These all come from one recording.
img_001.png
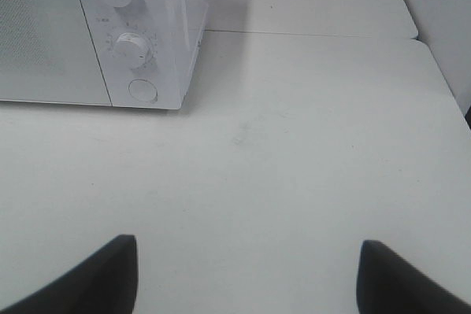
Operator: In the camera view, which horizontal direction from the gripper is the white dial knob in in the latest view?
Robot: left
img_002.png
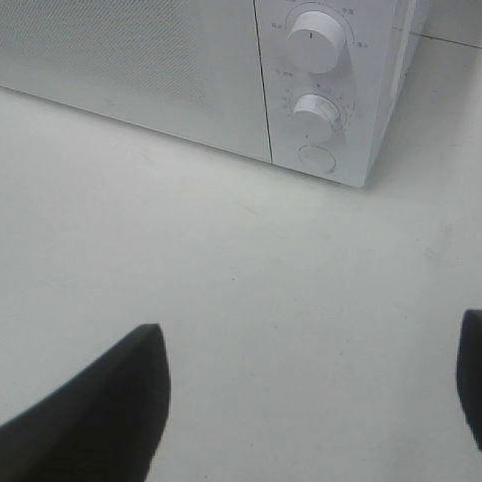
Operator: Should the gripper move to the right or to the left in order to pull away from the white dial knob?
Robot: left
